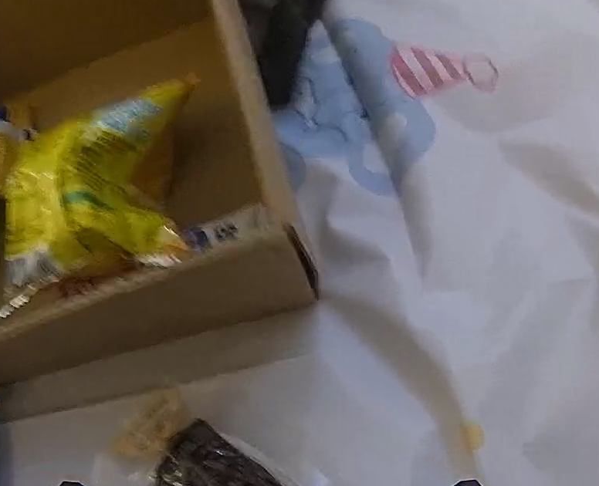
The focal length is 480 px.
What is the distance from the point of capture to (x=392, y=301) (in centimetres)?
16.9

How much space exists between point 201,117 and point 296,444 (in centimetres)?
15.8

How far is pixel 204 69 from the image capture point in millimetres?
237

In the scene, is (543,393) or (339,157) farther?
(339,157)

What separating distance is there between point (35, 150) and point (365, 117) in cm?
14.6

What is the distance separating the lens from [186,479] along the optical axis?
14.7 centimetres

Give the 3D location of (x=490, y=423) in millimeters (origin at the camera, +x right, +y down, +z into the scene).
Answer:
(64, 55, 138)

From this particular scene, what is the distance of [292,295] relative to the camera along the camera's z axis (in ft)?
0.52

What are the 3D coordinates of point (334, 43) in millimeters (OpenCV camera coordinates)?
(20, -113, 251)

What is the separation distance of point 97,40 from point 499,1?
22.1 centimetres

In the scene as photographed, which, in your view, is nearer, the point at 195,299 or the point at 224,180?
the point at 195,299

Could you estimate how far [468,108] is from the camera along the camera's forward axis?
0.661 ft

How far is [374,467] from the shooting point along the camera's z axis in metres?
0.14

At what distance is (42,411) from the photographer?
17.8cm

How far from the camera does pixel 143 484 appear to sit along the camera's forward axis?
15.5 centimetres

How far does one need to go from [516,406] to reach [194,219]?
0.15 m

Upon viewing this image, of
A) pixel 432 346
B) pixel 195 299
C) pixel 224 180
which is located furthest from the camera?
pixel 224 180

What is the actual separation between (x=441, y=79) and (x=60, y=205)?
174 mm

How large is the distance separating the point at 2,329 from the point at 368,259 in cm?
12.9

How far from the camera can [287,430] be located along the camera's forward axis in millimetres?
156

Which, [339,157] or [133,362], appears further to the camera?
[339,157]

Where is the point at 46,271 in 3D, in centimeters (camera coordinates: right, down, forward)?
(-9.5, 0.7, 16.2)

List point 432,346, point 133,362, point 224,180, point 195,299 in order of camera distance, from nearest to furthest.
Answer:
point 195,299 → point 432,346 → point 133,362 → point 224,180
